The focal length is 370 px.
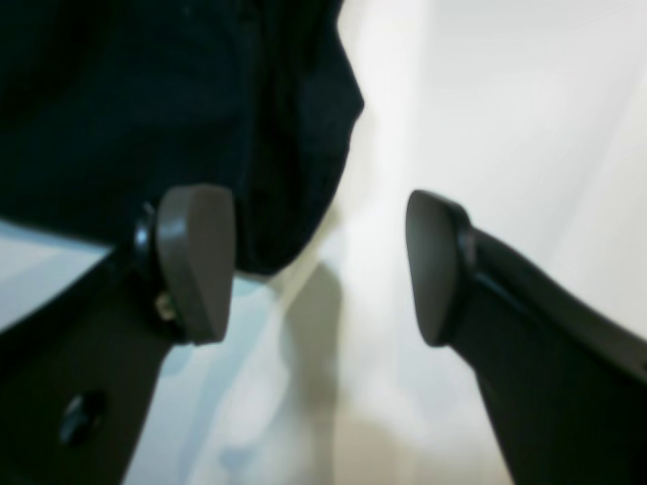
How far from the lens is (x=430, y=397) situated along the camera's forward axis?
168 millimetres

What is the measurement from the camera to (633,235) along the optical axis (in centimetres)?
18.9

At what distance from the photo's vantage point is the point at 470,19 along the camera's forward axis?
161mm

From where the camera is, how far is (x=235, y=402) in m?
0.147

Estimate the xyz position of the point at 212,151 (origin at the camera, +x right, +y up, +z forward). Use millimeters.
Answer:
(-38, 31, 127)

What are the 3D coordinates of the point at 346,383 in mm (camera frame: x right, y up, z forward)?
(10, -60, 158)

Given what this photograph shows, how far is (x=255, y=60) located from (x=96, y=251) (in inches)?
3.29

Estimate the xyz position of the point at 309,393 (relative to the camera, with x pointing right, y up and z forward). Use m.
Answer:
(-0.006, -0.063, 0.154)

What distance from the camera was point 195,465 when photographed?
0.145 m

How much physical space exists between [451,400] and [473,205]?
9.0cm

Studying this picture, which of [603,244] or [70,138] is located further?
[603,244]

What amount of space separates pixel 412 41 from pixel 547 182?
3.58 inches

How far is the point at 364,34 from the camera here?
0.491 ft

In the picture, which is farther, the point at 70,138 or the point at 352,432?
the point at 352,432

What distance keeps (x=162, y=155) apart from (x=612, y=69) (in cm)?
21.2

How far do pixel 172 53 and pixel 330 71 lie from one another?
5.5cm

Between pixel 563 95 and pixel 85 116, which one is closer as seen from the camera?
pixel 85 116

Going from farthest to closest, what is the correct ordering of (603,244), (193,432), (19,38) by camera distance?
(603,244) → (193,432) → (19,38)

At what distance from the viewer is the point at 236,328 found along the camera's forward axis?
14.6 centimetres

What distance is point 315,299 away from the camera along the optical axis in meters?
0.152

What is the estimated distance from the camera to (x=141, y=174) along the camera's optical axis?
124mm

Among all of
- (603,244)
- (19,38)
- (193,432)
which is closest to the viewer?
(19,38)

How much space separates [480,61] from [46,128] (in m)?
0.170
